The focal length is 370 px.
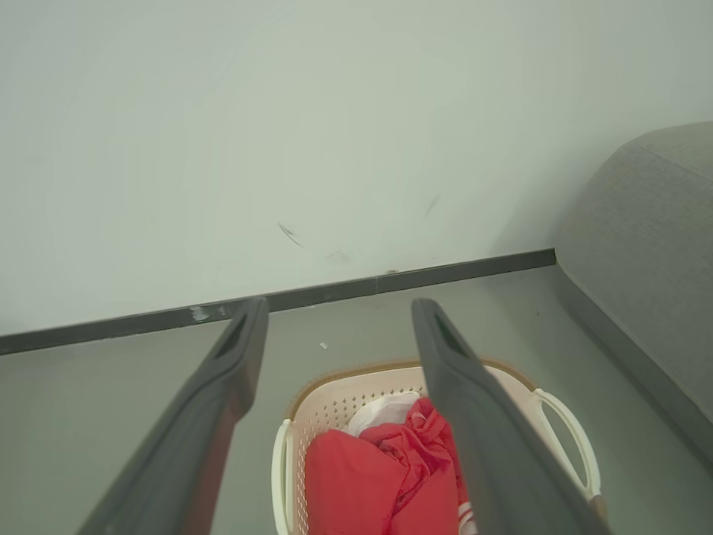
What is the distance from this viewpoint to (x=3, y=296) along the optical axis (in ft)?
1.86

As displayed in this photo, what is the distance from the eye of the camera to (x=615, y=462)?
0.47 m

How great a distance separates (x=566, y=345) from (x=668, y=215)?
0.27m

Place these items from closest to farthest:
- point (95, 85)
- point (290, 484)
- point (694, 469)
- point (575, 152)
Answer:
point (290, 484) → point (95, 85) → point (694, 469) → point (575, 152)

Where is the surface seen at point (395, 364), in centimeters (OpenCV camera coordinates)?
(4.5, 11.2, 42.4)

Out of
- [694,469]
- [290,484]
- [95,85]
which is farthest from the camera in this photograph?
[694,469]

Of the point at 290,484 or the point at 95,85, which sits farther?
the point at 95,85

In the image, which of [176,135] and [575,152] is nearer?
[176,135]

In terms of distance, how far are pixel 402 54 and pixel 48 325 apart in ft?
2.43

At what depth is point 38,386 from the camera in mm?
561

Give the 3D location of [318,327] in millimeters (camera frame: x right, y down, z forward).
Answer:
(-68, 108, 655)

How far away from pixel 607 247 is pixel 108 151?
695 millimetres

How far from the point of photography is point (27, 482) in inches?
17.66

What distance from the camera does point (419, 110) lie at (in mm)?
514

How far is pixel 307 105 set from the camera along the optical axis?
1.576 ft

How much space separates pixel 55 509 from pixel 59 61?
1.796 ft

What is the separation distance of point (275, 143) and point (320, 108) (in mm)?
78

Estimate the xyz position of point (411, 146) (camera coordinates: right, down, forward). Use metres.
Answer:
(0.082, -0.184, 0.548)

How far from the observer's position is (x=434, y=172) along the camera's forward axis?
0.58m

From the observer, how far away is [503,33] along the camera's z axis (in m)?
0.47

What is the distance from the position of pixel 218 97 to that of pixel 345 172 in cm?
20.3

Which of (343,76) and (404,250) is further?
(404,250)

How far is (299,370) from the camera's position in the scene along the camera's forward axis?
58.7cm
